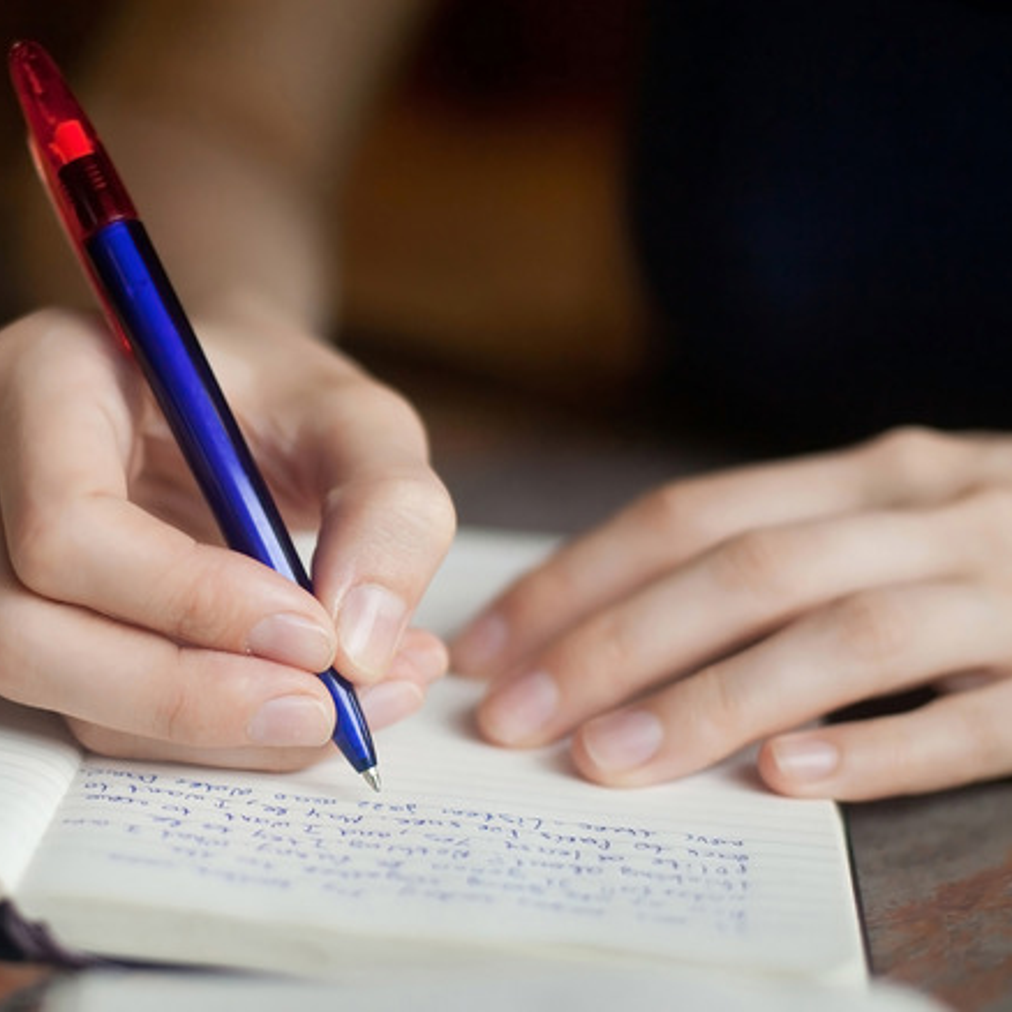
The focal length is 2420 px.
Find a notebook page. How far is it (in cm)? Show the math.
Position in the image: (451, 853)
Edge pixels: (42, 846), (846, 860)
Span in the image = √((846 − 42)² + (860 − 846)²) = 804 px
Actual span ≈ 12.4 cm
Depth = focal length × actual span / span in the image = 2420 × 12.4 / 804 = 37.3 cm
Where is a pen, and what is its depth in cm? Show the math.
Position in the image: (162, 347)
Edge pixels: (17, 42), (377, 784)
Span in the image = √((377 − 17)² + (784 − 42)²) = 825 px
Actual span ≈ 13.7 cm
Depth = focal length × actual span / span in the image = 2420 × 13.7 / 825 = 40.2 cm
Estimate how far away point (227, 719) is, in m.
0.379
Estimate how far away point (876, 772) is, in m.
0.402
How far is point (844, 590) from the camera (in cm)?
42.3
